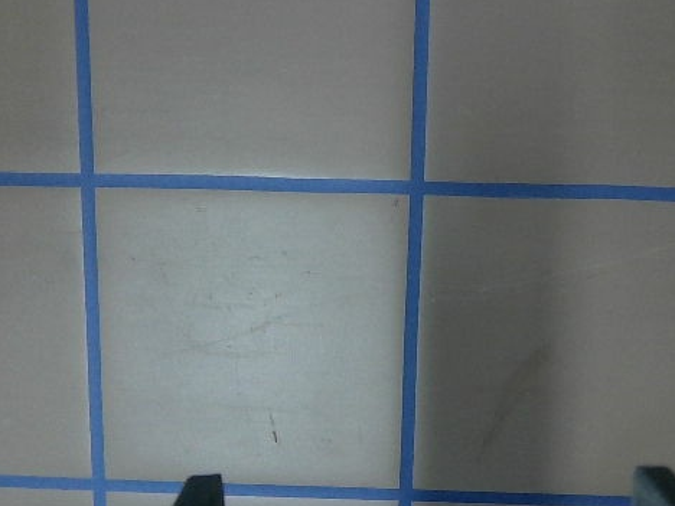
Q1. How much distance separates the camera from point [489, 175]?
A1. 47 cm

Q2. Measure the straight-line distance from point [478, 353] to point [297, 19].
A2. 27 cm

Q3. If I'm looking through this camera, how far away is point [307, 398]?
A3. 51 cm

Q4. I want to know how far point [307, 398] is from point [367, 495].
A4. 9 cm

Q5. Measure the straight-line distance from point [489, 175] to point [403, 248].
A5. 8 cm

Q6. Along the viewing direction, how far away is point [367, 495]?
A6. 52 cm

